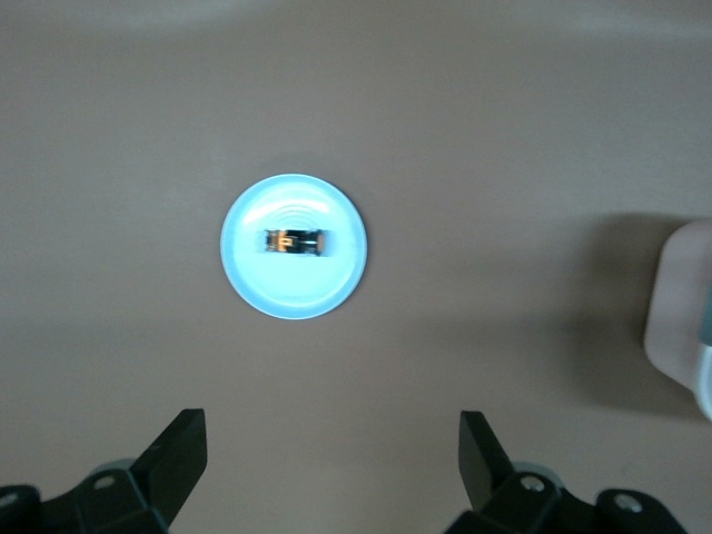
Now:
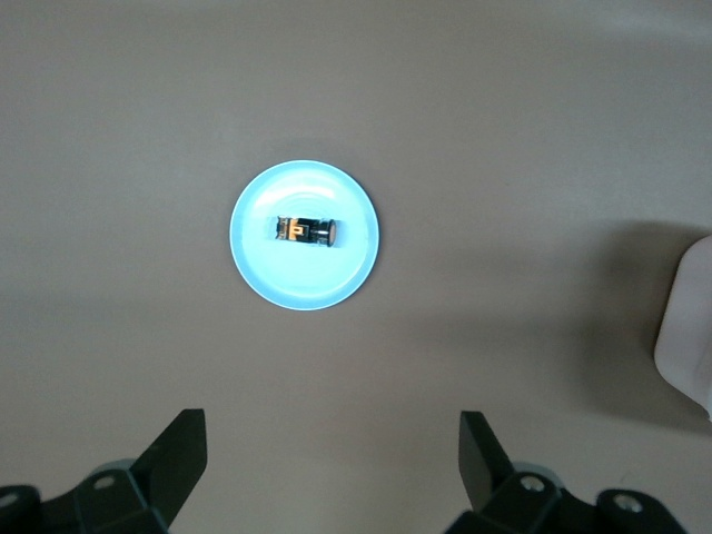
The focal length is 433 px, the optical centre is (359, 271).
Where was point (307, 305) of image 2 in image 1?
[300, 314]
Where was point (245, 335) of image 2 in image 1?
[241, 347]
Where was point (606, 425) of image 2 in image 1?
[602, 416]
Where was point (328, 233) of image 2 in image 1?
[316, 242]
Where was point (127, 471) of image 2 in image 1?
on the gripper
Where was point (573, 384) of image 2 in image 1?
[566, 377]
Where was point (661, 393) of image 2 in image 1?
[654, 381]
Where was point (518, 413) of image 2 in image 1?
[515, 409]
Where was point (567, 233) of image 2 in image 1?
[550, 229]
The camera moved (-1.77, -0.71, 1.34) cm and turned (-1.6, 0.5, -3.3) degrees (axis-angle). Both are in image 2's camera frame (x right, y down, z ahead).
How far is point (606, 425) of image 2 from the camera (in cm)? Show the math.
Same point in image 1: (602, 416)
Lens distortion: small
Without the rotation = (602, 416) rotated by (1.6, -0.5, 3.3) degrees = (587, 415)
Disparity in x = 587 - 606 = -19 px
Pixels from centre = 587 - 359 = 228 px
Depth = (focal length * move right - pixels from centre * move ahead) / disparity = (433 * (-1.77) - 228 * 1.34) / (-19) = (-766.41 - 305.52) / (-19) = -1071.93 / (-19) = 56.4 cm
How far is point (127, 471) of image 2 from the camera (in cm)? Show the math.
Same point in image 1: it moves with the camera, so can't triangulate
Depth ~ 11.3 cm
